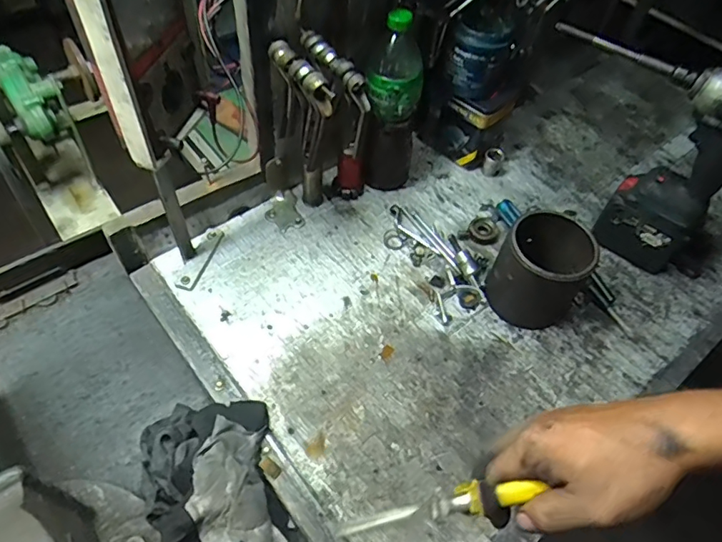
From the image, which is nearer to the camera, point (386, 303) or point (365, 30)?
point (365, 30)

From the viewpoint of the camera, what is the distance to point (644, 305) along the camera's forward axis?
0.749m

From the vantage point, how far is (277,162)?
2.476 feet

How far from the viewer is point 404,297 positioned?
723 mm

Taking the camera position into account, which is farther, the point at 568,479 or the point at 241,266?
the point at 241,266

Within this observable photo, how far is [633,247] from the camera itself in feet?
2.508

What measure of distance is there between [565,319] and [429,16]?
460mm

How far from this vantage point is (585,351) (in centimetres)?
69.5

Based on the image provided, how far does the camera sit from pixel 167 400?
651mm

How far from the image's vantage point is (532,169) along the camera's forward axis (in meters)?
0.893

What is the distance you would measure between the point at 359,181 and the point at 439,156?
0.162 metres

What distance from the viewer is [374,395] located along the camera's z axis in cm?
63.6

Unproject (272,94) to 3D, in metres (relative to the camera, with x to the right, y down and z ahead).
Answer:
(-0.114, -0.226, 0.658)

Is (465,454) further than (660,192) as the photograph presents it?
No

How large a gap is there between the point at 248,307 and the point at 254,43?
32.7 cm

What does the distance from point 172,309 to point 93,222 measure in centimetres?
31.6

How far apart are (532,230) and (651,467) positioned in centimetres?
41.3

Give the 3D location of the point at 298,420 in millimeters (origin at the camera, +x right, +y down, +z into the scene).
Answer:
(-74, 177, 610)

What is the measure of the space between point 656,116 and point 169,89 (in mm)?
906

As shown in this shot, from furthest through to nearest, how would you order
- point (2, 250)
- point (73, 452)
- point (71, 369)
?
1. point (2, 250)
2. point (71, 369)
3. point (73, 452)

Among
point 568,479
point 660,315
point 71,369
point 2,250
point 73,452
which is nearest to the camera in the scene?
point 568,479

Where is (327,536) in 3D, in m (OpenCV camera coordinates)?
(-0.036, 0.283, 0.548)

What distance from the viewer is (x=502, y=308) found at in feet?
2.433
